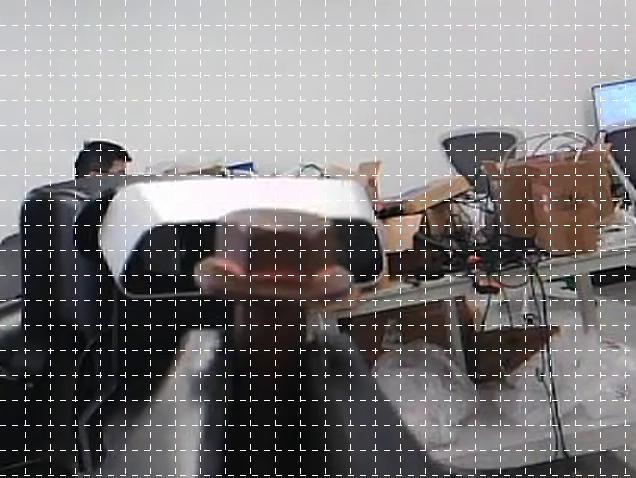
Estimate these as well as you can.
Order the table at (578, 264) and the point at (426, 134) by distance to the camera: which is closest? The table at (578, 264).
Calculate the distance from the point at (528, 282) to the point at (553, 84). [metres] Approximately 2.07 m.
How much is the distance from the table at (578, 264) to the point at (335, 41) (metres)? Approximately 1.93 m.
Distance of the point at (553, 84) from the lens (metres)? Approximately 4.12 m.
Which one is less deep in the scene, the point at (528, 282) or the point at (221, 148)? The point at (528, 282).
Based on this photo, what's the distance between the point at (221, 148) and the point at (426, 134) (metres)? Approximately 0.95 m.
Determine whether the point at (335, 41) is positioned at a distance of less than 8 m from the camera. Yes.
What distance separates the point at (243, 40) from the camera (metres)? Approximately 3.78 m.
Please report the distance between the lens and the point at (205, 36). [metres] Approximately 3.74 m.
